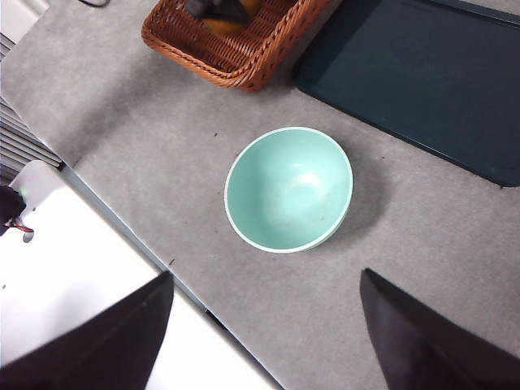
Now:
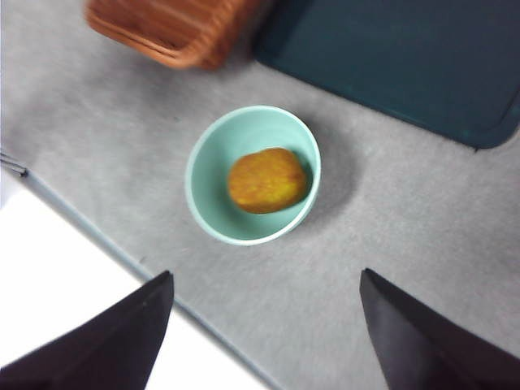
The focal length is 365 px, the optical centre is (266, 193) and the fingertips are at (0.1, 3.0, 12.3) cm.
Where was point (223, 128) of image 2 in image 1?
[262, 145]
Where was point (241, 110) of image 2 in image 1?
[281, 130]
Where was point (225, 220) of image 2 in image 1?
[255, 230]
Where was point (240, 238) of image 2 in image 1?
[268, 246]
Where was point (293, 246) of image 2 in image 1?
[318, 262]
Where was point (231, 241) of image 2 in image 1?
[261, 249]
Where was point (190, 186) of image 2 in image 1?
[226, 195]
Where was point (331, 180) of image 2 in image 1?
[359, 203]
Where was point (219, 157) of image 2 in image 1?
[255, 171]
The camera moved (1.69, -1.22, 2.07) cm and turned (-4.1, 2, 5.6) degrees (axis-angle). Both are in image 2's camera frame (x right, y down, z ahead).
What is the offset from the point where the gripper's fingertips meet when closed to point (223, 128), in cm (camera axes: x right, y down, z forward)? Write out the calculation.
Match in image 1: (262, 145)
Lens distortion: small
Without the rotation = (262, 145) rotated by (4.1, -2, -5.6) degrees = (243, 119)
Shift in x = 243 - 223 = 20 px
Pixels from centre = 243 - 266 = -23 px
Depth = (focal length * move right - pixels from centre * move ahead) / shift = (365 * 1.69 - (-23) * 2.07) / 20 = (616.85 - (-47.61)) / 20 = 664.46 / 20 = 33.2 cm
Right of the camera = (x - centre x) * depth / focal length = (223 - 266) * 33.2 / 365 = -3.9 cm
Down from the camera = (y - centre y) * depth / focal length = (128 - 193) * 33.2 / 365 = -5.9 cm
From the fingertips = (right, down, depth) - fingertips = (-3.9, -5.9, 33.2) - (0.1, 3.0, 12.3) = (-4.0, -8.9, 20.9) cm
Between the fingers? no
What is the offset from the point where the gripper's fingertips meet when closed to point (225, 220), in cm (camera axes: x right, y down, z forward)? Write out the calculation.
Match in image 1: (255, 230)
Lens distortion: small
Without the rotation = (255, 230) rotated by (4.1, -2, -5.6) degrees = (245, 205)
Shift in x = 245 - 225 = 20 px
Pixels from centre = 245 - 266 = -21 px
Depth = (focal length * move right - pixels from centre * move ahead) / shift = (365 * 1.69 - (-21) * 2.07) / 20 = (616.85 - (-43.47)) / 20 = 660.32 / 20 = 33.0 cm
Right of the camera = (x - centre x) * depth / focal length = (225 - 266) * 33.0 / 365 = -3.7 cm
Down from the camera = (y - centre y) * depth / focal length = (220 - 193) * 33.0 / 365 = 2.4 cm
From the fingertips = (right, down, depth) - fingertips = (-3.7, 2.4, 33.0) - (0.1, 3.0, 12.3) = (-3.8, -0.6, 20.7) cm
Between the fingers? no
